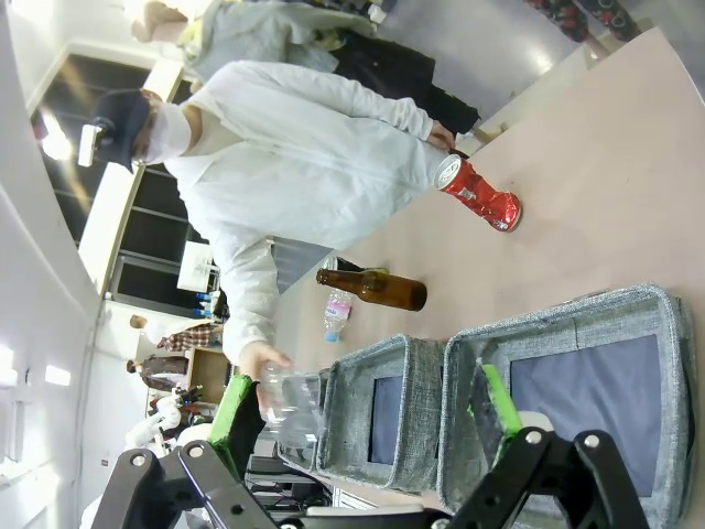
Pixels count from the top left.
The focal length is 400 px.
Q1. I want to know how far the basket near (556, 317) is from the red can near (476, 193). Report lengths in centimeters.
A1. Roughly 20.3 centimeters in a straight line.

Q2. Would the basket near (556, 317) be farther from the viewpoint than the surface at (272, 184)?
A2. no

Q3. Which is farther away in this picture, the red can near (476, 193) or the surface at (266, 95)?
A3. The surface at (266, 95), I'd say.

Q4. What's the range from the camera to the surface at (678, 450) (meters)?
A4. It's about 0.203 meters away.

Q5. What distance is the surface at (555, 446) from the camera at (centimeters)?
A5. Approximately 9.5 centimeters.

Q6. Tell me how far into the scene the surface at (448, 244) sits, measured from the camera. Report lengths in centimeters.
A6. It's 65.4 centimeters away.

